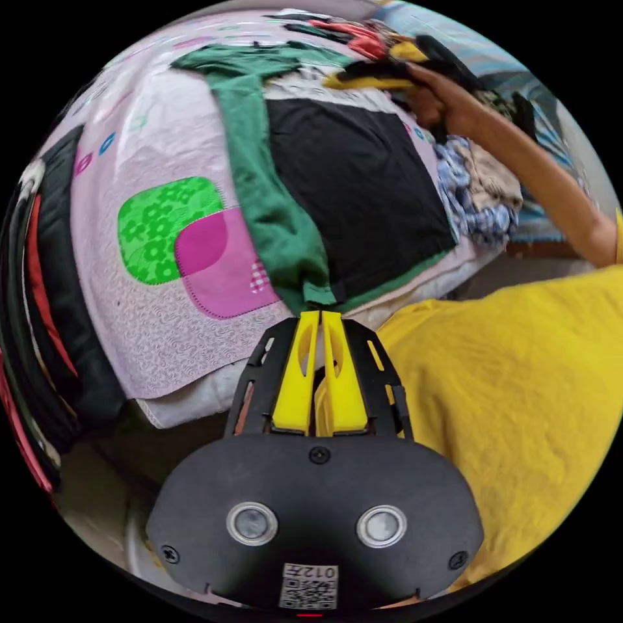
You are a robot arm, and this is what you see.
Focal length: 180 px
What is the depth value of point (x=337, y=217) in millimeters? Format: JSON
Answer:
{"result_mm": 245}
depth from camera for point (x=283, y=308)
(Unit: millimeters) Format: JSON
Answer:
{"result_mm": 226}
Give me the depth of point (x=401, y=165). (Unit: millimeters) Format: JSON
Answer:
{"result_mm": 291}
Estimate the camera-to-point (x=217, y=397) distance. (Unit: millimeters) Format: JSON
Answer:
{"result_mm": 212}
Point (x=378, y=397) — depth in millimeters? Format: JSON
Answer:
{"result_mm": 68}
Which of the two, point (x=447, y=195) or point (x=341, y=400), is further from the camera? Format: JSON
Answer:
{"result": "point (x=447, y=195)"}
